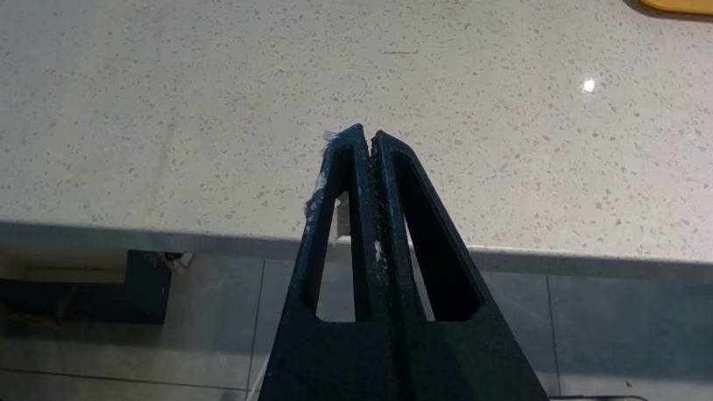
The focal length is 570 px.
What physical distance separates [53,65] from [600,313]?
1142 mm

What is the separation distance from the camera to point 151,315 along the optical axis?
45.89 inches

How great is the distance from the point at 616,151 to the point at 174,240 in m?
0.30

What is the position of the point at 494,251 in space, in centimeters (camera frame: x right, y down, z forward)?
(8.2, 3.1, 35.0)

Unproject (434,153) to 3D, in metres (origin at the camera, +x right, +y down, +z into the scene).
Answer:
(0.050, -0.032, 0.378)

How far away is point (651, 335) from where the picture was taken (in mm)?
1200

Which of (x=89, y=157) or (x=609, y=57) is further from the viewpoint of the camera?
(x=609, y=57)

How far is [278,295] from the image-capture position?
4.129 ft

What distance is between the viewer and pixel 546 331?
1.19 meters

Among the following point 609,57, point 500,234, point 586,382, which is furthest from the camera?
point 586,382

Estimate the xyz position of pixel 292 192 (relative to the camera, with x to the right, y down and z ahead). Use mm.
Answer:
(-42, -6, 361)

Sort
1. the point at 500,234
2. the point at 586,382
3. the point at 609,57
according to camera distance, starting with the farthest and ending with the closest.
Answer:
1. the point at 586,382
2. the point at 609,57
3. the point at 500,234

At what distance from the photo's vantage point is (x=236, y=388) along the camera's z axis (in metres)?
1.17

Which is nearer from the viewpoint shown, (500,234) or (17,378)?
(500,234)

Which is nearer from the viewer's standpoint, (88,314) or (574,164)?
(574,164)

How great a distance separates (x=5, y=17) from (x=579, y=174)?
1.475 ft

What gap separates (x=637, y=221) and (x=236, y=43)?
302 millimetres

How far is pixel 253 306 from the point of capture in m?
1.25

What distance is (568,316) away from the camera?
1.21m

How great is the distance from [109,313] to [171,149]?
2.999ft

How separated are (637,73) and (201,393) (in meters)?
1.03

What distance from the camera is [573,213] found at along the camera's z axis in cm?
36.2

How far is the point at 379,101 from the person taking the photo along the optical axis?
1.297 feet
